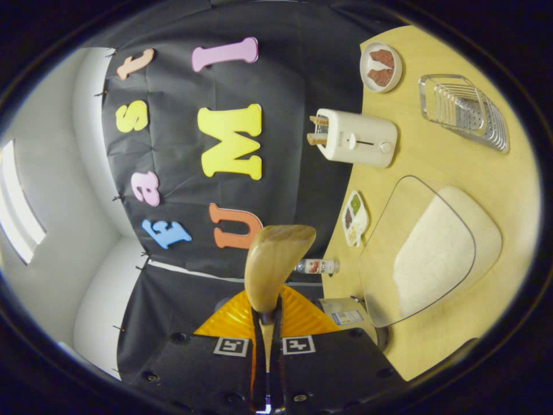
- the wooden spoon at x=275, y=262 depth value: 97mm
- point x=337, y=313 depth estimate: 334mm
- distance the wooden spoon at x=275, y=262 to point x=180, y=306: 1431mm
